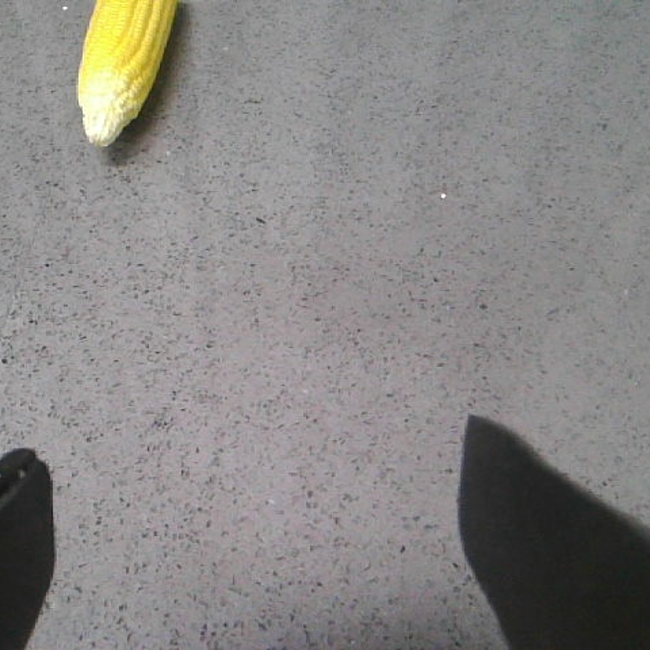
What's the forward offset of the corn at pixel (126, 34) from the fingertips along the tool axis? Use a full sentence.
The axial distance from the jaws to the corn at pixel (126, 34) is 0.347 metres.
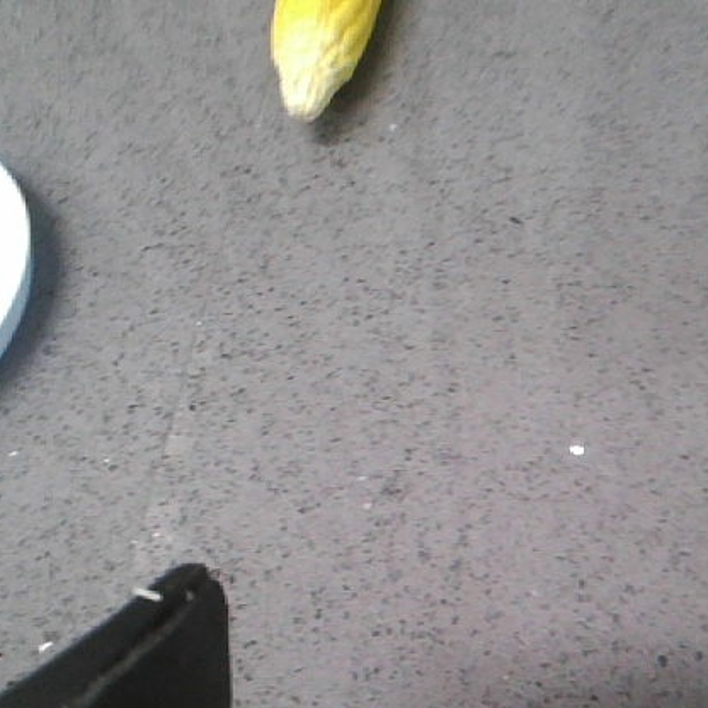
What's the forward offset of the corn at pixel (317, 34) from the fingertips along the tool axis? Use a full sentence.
The axial distance from the jaws to the corn at pixel (317, 34) is 0.298 metres.
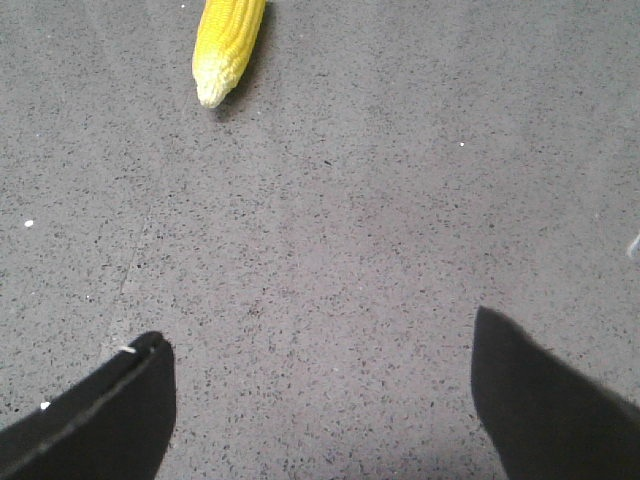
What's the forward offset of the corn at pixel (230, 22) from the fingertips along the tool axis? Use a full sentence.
The axial distance from the jaws to the corn at pixel (230, 22) is 0.351 metres.
